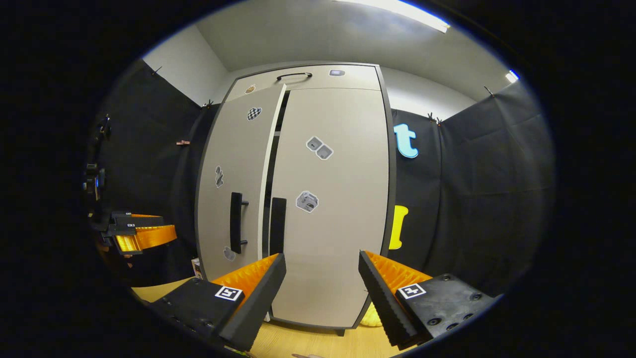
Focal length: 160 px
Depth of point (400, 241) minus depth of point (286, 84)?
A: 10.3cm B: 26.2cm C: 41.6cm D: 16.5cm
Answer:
C: 41.6cm
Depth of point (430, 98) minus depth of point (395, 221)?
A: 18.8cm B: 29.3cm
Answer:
A: 18.8cm
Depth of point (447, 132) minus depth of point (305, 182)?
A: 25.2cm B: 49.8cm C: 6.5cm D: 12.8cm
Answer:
B: 49.8cm
